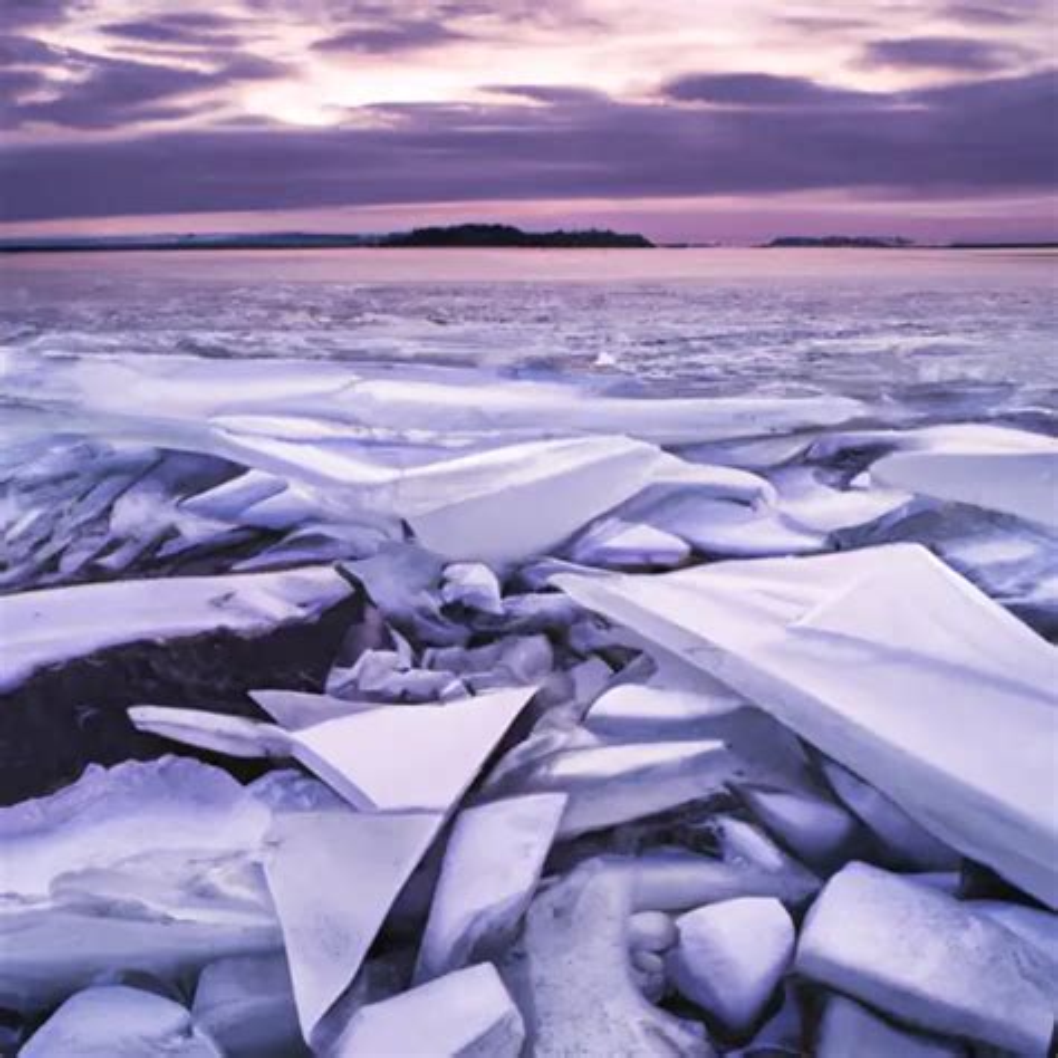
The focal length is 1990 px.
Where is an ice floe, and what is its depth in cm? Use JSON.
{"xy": [487, 880], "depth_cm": 301.4}
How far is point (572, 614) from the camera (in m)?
3.939
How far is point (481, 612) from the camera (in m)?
3.999
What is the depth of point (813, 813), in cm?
323.1
